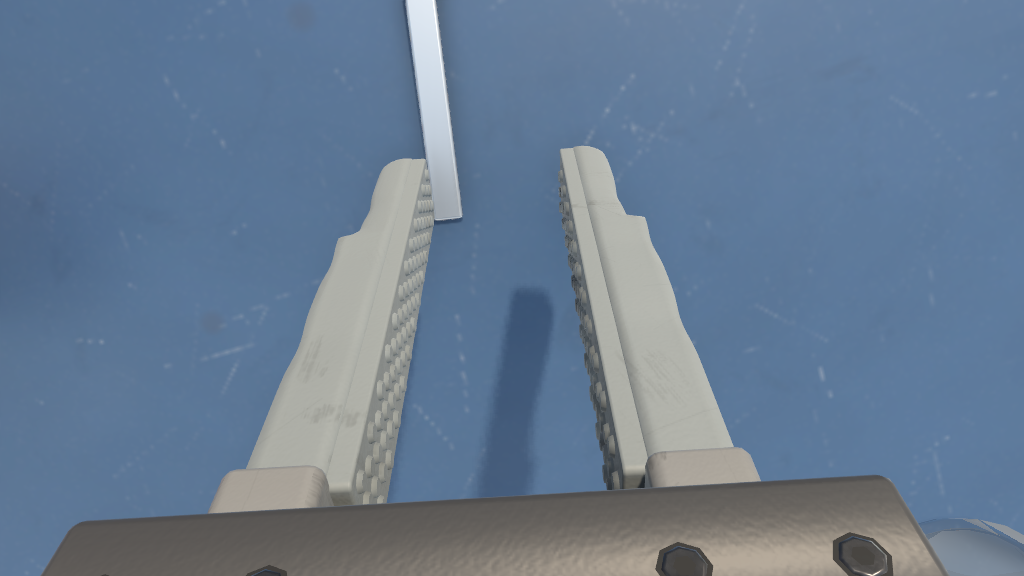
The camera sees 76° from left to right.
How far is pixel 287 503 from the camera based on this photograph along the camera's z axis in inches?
2.91

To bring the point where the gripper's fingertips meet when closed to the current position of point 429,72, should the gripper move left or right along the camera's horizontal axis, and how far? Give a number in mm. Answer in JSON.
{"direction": "left", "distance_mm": 20}

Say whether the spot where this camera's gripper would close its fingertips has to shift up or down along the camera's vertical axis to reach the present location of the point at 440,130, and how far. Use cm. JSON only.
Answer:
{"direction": "up", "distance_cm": 2.1}

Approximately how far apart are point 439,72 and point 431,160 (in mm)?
26

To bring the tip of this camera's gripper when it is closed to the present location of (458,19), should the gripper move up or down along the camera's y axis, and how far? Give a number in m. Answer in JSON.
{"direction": "up", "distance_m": 0.053}

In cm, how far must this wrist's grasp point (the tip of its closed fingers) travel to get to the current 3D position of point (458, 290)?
5.2

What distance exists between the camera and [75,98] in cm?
20.0

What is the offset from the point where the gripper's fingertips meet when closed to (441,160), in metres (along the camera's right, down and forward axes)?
(-0.017, -0.012, 0.032)

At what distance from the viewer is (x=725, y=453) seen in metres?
0.077

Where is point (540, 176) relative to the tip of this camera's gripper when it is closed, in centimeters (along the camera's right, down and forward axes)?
(1.3, -0.8, 3.6)

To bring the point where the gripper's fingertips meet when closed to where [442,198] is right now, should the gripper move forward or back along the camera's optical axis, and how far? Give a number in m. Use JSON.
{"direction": "forward", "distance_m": 0.034}

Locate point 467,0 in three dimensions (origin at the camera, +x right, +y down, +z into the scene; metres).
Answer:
(-0.013, -0.085, 0.194)

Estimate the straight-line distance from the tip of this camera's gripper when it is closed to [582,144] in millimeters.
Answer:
46

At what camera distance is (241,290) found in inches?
8.23

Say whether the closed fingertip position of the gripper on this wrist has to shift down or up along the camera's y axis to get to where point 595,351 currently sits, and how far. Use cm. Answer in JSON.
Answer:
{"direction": "down", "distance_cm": 3.7}

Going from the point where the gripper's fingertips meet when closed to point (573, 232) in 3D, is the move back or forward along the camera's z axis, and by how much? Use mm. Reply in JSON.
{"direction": "back", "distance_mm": 34}

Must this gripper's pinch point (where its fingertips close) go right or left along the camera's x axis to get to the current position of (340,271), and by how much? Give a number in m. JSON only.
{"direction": "left", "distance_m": 0.027}

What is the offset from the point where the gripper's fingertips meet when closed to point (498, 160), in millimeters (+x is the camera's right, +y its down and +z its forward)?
(0, -13, 35)

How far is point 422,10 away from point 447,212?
0.059m
